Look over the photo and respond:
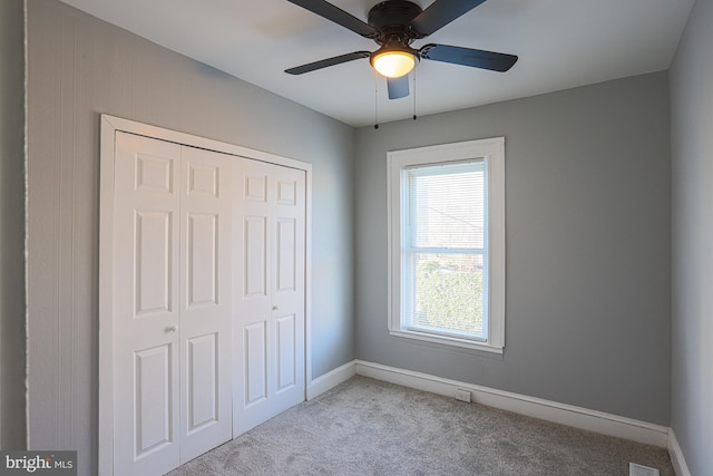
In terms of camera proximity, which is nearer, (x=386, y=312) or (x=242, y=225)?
(x=242, y=225)

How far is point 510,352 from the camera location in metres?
3.25

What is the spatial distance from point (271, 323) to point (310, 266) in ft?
2.12

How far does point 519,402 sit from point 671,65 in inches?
107

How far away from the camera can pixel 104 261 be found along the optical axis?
2.09 meters

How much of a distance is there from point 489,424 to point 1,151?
3.40 meters

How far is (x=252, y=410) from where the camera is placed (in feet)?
9.66

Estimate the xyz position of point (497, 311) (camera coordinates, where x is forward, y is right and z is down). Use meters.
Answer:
(3.30, 1.22, 0.64)

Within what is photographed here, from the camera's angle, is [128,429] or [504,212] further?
[504,212]

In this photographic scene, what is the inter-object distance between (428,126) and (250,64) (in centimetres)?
178

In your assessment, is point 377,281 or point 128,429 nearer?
point 128,429

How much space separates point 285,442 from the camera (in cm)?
274

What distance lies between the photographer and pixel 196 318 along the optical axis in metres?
2.57

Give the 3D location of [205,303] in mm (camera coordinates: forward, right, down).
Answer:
(2633, -1046, 456)

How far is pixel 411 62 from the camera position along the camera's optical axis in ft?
6.48

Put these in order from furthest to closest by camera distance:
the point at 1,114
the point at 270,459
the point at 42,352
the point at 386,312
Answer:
the point at 386,312 > the point at 270,459 > the point at 42,352 > the point at 1,114

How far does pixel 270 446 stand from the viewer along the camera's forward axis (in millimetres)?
2689

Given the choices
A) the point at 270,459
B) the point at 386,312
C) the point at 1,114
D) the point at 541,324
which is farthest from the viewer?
the point at 386,312

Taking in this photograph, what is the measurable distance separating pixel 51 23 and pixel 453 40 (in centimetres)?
217

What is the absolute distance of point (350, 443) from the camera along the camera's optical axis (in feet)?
8.96

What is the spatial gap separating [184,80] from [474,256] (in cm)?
270

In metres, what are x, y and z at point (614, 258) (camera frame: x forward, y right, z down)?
(2.83, 1.92, 0.15)

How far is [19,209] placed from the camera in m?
0.33
